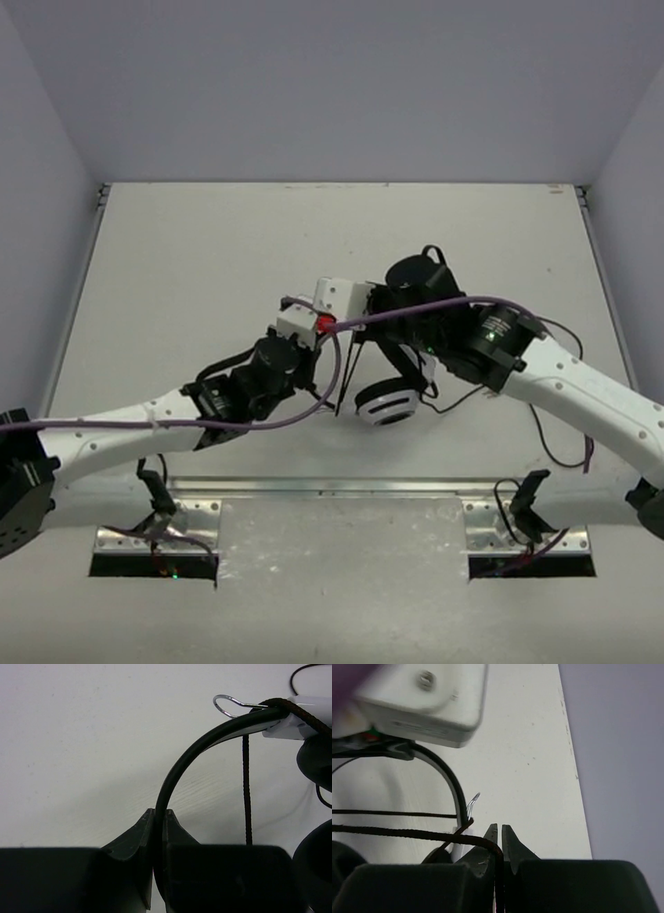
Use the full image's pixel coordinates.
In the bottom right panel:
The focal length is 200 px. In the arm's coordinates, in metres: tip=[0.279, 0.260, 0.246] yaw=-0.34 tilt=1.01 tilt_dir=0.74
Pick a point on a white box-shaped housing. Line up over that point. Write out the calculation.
White box-shaped housing: at (425, 700)
Spot straight below the gripper: (408, 804)
Gap right in the image ≈ -0.063 m (measured in the arm's xy plane; from this camera angle, the point appears right of the landing spot)
Gap up in the image ≈ 0.058 m
Image right, in the arm's axes = (cos(yaw), sin(yaw)) = (cos(-0.34), sin(-0.34)) = (0.943, -0.333)
Image up, in the arm's axes = (-sin(yaw), cos(yaw)) = (0.333, 0.943)
Move = gap right × image right + gap up × image up = -0.063 × (0.943, -0.333) + 0.058 × (0.333, 0.943) = (-0.040, 0.076) m
Target = tip + move = (0.279, 0.260) + (-0.040, 0.076) = (0.239, 0.336) m
Length of the move = √((-0.040)² + 0.076²) = 0.086 m
Lined up already (within 0.02 m)? 0.086 ≥ 0.02, so no
